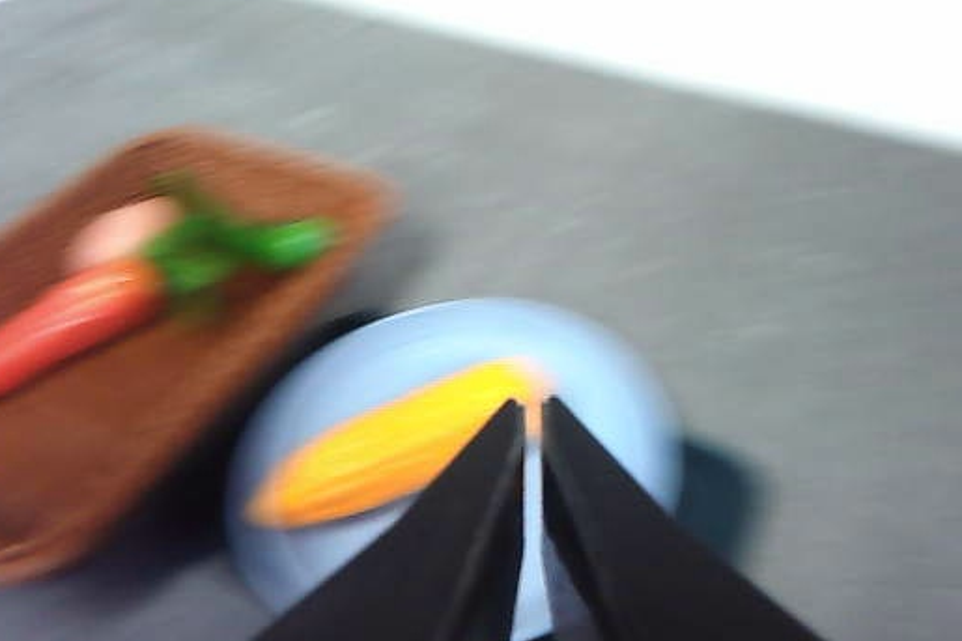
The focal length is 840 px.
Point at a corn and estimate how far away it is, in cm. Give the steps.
Pixel: (383, 455)
Edges: (246, 515), (544, 383)
Apparent size = sqrt((544 - 246)**2 + (515 - 383)**2) = 326 px
True size ~ 15.5 cm
Distance from the camera = focal length * true size / apparent size = 840 * 15.5 / 326 = 39.9 cm
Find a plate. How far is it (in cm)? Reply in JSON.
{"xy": [404, 352], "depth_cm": 47.4}
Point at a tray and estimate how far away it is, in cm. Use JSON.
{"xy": [30, 475], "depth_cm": 42.0}
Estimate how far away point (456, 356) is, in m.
0.480
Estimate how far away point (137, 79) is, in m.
0.764
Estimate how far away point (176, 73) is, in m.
0.771
